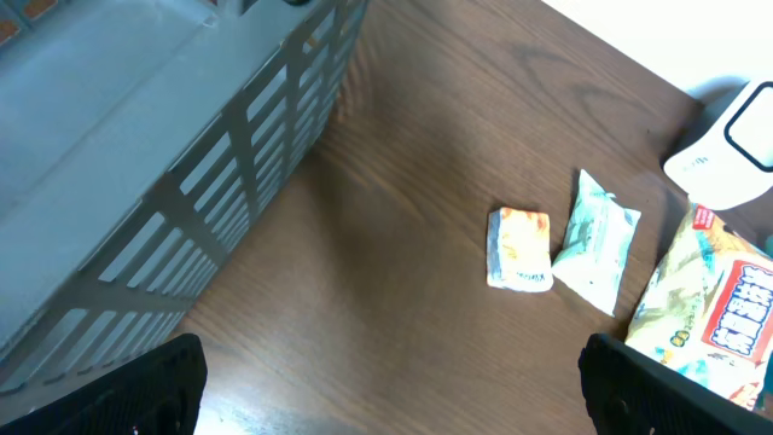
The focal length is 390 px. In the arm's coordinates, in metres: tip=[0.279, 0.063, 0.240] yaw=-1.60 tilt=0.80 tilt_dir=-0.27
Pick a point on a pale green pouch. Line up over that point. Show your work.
Pale green pouch: pixel (588, 265)
Going straight down, the gripper lands at: (316, 349)
Gap right in the image: about 0.243 m
Gap up in the image: about 0.075 m
Image right, in the arm's axes = (cos(yaw), sin(yaw)) = (cos(-1.60), sin(-1.60)) = (-0.029, -1.000)
Image up, in the arm's axes = (-sin(yaw), cos(yaw)) = (1.000, -0.029)
Move = gap right * image right + gap up * image up = 0.243 * (-0.029, -1.000) + 0.075 * (1.000, -0.029) = (0.068, -0.245) m
Target = tip + move = (0.279, 0.063) + (0.068, -0.245) = (0.347, -0.182) m
Distance to move = sqrt(0.068^2 + (-0.245)^2) = 0.254 m
Lined up to begin with (within 0.02 m)? 0.254 >= 0.02, so no
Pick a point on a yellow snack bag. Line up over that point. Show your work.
Yellow snack bag: pixel (702, 324)
Going straight down, the gripper lands at: (316, 349)
Gap right in the image: about 0.336 m
Gap up in the image: about 0.023 m
Image right, in the arm's axes = (cos(yaw), sin(yaw)) = (cos(-1.60), sin(-1.60)) = (-0.029, -1.000)
Image up, in the arm's axes = (-sin(yaw), cos(yaw)) = (1.000, -0.029)
Move = gap right * image right + gap up * image up = 0.336 * (-0.029, -1.000) + 0.023 * (1.000, -0.029) = (0.013, -0.337) m
Target = tip + move = (0.279, 0.063) + (0.013, -0.337) = (0.292, -0.274) m
Distance to move = sqrt(0.013^2 + (-0.337)^2) = 0.337 m
Lined up to begin with (within 0.02 m)? 0.337 >= 0.02, so no
